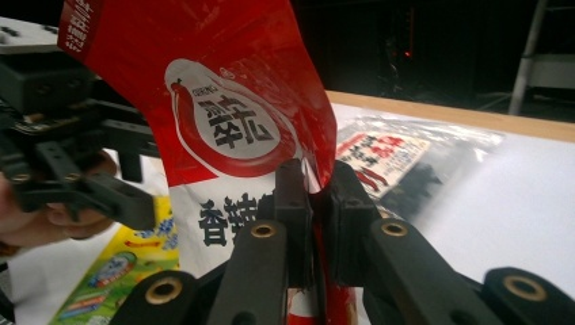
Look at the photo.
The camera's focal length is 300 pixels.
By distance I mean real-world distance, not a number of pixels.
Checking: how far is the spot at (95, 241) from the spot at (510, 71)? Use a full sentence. The spot at (510, 71) lies at a distance from the spot at (95, 241) of about 77.7 in.
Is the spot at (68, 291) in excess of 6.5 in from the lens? Yes.
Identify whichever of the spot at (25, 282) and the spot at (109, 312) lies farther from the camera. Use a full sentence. Comparing the spot at (25, 282) with the spot at (109, 312), the object at greater depth is the spot at (25, 282).
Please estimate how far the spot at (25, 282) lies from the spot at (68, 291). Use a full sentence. The straight-line distance between the spot at (25, 282) and the spot at (68, 291) is 2.4 in.
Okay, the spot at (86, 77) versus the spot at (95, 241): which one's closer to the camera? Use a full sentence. The spot at (86, 77) and the spot at (95, 241) differ in depth, and the closer of them is the spot at (86, 77).
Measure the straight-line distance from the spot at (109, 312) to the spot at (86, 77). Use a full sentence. A straight line from the spot at (109, 312) to the spot at (86, 77) would be 6.8 in long.
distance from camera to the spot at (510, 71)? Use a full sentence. The distance from the camera to the spot at (510, 71) is 61.9 in.
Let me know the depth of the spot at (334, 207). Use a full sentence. The z-distance from the camera to the spot at (334, 207) is 3.2 in.
